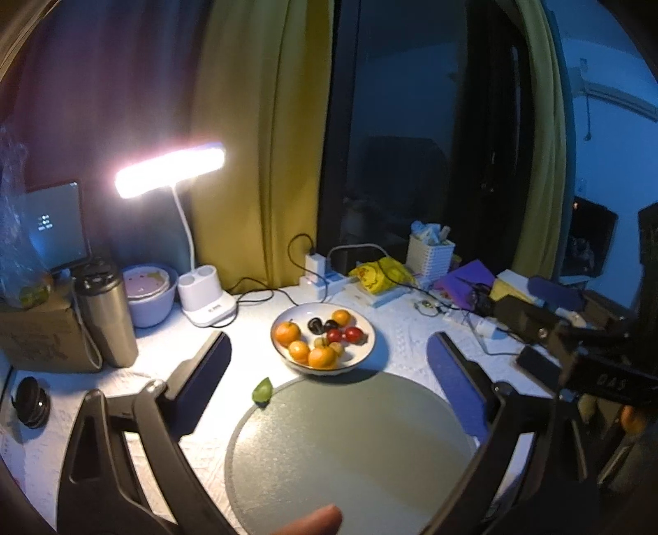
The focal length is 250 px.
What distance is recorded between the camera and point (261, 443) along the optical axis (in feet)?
0.792

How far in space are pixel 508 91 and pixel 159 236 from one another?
56.55 inches

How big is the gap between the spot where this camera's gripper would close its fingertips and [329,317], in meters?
0.355

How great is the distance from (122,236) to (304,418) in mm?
492

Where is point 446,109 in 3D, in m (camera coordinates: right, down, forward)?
(0.434, -0.568, 0.709)

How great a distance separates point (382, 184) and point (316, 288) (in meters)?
0.368

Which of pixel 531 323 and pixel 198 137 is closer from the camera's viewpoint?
pixel 531 323

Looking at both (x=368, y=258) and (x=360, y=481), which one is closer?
(x=360, y=481)

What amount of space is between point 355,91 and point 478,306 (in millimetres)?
595

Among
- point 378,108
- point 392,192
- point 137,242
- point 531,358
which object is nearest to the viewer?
point 531,358

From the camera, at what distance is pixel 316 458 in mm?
230

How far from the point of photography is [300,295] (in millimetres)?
570

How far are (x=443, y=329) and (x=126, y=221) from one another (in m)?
0.694

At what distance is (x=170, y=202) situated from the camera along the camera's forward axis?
0.377 m

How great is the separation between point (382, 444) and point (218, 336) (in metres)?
0.268

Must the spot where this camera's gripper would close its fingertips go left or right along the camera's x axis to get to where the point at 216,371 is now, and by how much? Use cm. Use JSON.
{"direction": "left", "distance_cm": 4.7}

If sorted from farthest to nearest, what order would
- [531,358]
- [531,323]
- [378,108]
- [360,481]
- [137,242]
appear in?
[378,108] → [137,242] → [531,358] → [360,481] → [531,323]

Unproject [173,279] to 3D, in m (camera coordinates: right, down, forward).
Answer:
(-0.298, 0.026, 0.426)

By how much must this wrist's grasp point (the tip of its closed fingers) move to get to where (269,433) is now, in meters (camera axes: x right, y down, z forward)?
(-0.071, 0.172, 0.125)

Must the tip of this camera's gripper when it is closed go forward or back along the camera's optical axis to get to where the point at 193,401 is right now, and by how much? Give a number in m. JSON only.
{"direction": "back", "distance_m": 0.057}

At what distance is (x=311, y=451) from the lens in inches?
9.41

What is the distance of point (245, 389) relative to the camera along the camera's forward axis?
0.317 metres

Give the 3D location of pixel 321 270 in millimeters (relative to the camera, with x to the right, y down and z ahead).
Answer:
(-11, 9, 567)

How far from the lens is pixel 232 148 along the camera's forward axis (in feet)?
1.247

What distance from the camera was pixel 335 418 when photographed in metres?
0.286

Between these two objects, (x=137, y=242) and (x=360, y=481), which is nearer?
(x=360, y=481)

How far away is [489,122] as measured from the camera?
790 mm
